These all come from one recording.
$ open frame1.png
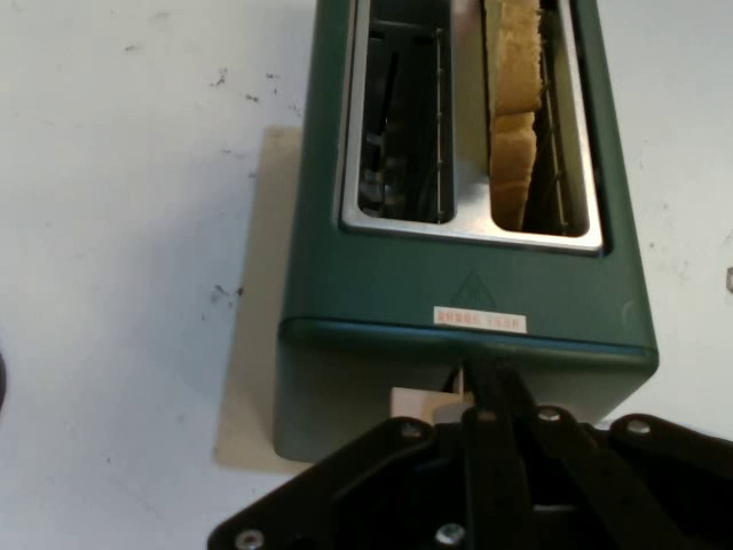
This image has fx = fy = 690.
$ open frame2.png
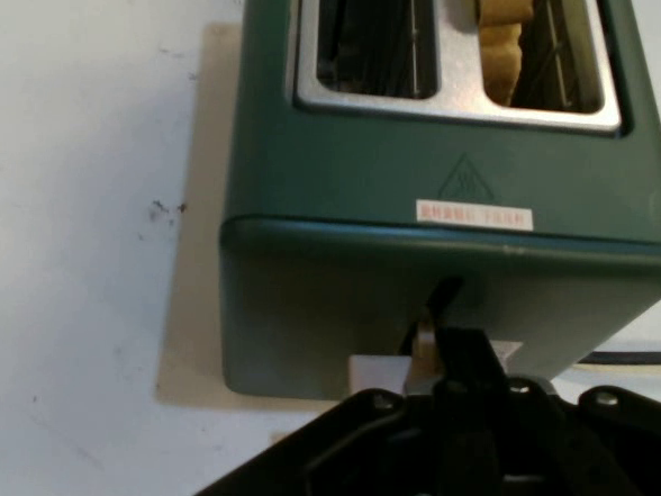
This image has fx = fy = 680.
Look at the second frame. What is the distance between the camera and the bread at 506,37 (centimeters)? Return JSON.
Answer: {"estimate_cm": 19.6}
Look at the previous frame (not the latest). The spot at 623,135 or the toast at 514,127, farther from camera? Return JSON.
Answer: {"estimate": "spot at 623,135"}
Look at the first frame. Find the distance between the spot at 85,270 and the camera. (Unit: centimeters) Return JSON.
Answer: {"estimate_cm": 38.5}
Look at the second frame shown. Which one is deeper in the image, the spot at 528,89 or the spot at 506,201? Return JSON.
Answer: {"estimate": "spot at 528,89"}
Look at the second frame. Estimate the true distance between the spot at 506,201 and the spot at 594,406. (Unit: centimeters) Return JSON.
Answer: {"estimate_cm": 6.0}
